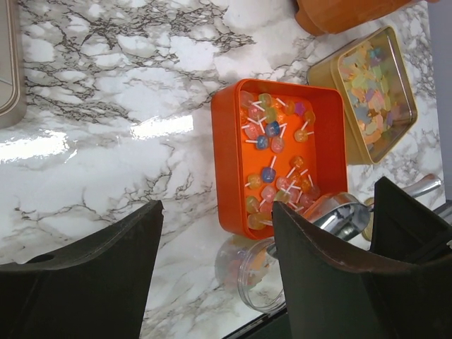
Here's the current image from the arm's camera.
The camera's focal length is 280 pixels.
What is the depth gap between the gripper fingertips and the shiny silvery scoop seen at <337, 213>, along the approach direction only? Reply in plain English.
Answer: Approximately 2.5 in.
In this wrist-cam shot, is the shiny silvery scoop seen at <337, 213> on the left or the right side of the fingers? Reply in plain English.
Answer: Pretty sure it's right.
